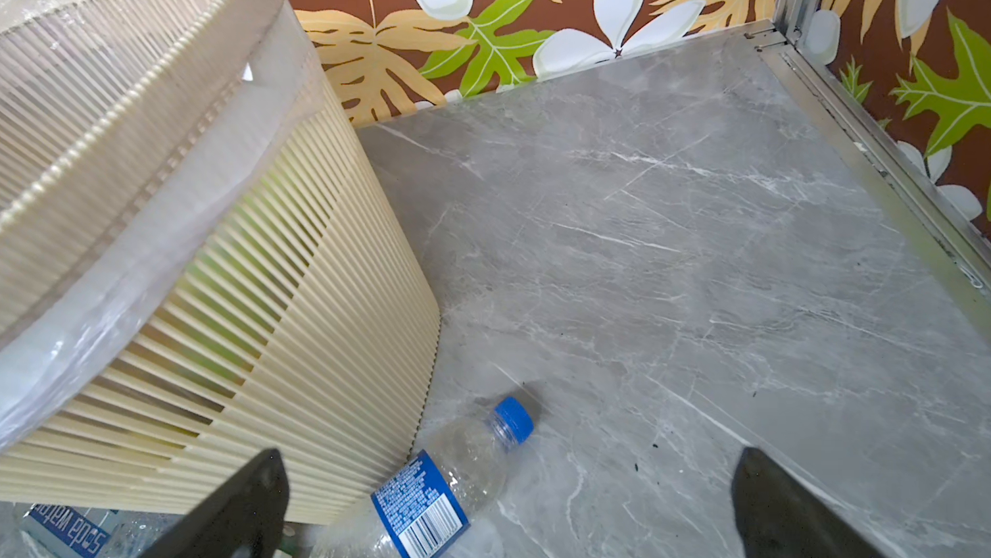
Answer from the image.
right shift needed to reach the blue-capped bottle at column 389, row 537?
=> No
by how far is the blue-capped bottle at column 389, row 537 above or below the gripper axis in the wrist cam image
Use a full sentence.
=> To bring the jaws onto the blue-capped bottle at column 389, row 537 vertically in the wrist view, the gripper should travel 21.4 cm down.
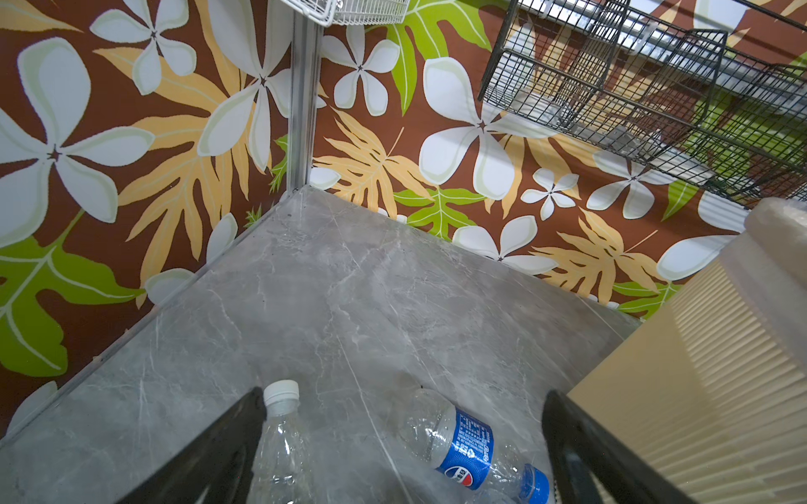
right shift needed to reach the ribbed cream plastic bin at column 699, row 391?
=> Yes
